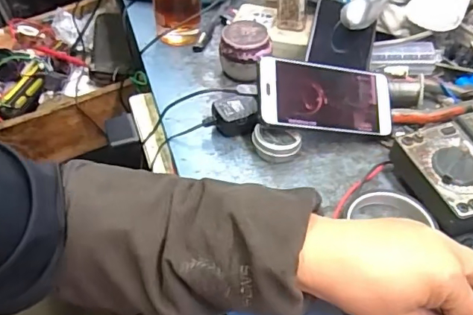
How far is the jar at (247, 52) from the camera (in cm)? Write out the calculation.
Edge pixels: (244, 20), (244, 83)
True span across the line of sight: about 7.6 cm
Span in the image = 83 - 20 = 63 px
Focal length: about 480 px
Depth = focal length * true span / span in the image = 480 * 7.6 / 63 = 57.9 cm
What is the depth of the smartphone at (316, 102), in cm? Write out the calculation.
Edge pixels: (258, 91), (391, 106)
True span across the line of sight: about 14.3 cm
Span in the image = sqrt((391 - 258)^2 + (106 - 91)^2) = 134 px
Depth = focal length * true span / span in the image = 480 * 14.3 / 134 = 51.2 cm
